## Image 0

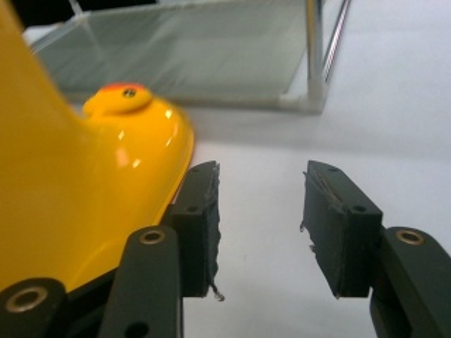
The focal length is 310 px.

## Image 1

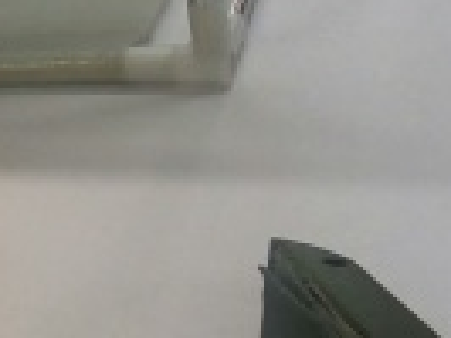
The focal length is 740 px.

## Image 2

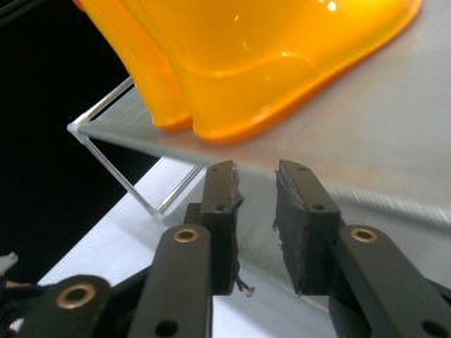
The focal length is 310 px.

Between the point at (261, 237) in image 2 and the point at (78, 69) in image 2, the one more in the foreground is the point at (261, 237) in image 2.
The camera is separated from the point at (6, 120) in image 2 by 41.5 inches.
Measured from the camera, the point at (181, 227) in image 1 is 7.7 inches away.
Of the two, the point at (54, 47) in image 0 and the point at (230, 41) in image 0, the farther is the point at (54, 47) in image 0.
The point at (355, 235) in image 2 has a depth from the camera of 2.8 inches.
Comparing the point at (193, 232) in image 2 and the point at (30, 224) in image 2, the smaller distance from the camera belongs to the point at (193, 232) in image 2.
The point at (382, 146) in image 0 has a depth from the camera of 7.7 inches.
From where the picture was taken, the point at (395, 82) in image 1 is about 9.1 inches away.
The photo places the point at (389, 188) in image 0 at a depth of 6.8 inches.
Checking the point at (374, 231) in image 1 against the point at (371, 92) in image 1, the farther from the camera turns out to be the point at (371, 92) in image 1.
